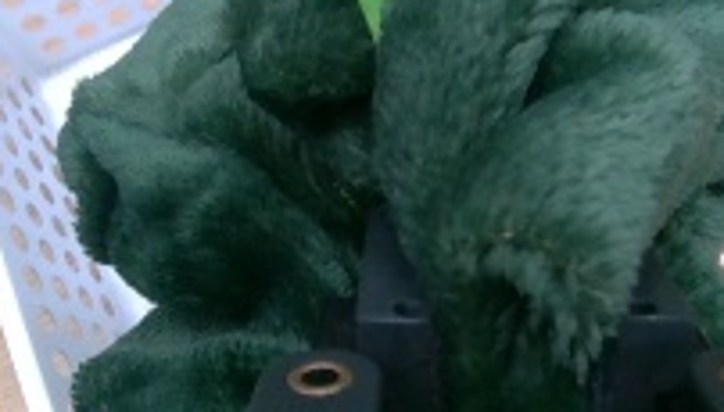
[INFO] deeper of point (x=646, y=385) and point (x=12, y=123): Point (x=12, y=123).
[INFO] point (x=614, y=388) range from camera: 7 cm.
[INFO] sensor-to-point (x=363, y=381) distance: 7 cm.
[INFO] point (x=621, y=403) z-depth: 8 cm.
